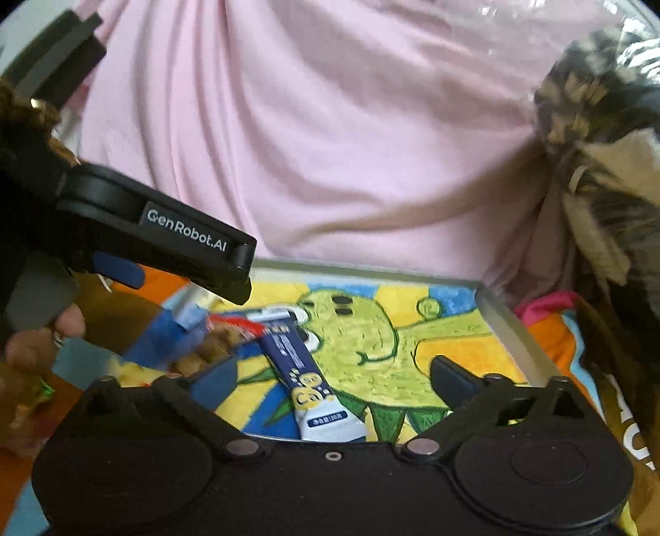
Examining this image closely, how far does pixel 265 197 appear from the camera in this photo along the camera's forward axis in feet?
1.209

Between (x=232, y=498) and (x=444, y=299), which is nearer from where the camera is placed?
(x=232, y=498)

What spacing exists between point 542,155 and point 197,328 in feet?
1.663

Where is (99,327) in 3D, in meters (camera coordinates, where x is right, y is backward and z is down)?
(-0.225, -0.233, 0.042)

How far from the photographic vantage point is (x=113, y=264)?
0.157m

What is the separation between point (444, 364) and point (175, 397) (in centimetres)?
9.7

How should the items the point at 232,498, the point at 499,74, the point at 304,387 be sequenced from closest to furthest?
the point at 232,498 < the point at 304,387 < the point at 499,74

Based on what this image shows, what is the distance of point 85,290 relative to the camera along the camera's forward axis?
243 mm

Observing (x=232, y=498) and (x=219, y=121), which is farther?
(x=219, y=121)

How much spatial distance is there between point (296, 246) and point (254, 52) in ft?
0.939

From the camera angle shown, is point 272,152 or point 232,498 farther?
point 272,152

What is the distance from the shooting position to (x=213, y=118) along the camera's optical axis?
345 mm

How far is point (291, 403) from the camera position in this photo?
0.217 m

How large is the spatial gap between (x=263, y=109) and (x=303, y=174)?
0.109 metres

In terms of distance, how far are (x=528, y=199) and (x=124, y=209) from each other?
48.7 cm

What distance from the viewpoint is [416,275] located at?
38.6cm

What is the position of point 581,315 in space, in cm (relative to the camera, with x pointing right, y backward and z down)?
(28.6, -27.1, 3.5)

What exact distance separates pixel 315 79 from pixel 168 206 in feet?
1.187

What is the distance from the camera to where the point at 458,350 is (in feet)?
0.972

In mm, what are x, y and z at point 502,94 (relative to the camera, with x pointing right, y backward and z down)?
(247, -339, -279)

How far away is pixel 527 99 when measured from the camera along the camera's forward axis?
1.008 feet

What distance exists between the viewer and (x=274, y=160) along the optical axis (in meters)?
0.359

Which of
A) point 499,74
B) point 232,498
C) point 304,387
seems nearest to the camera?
point 232,498
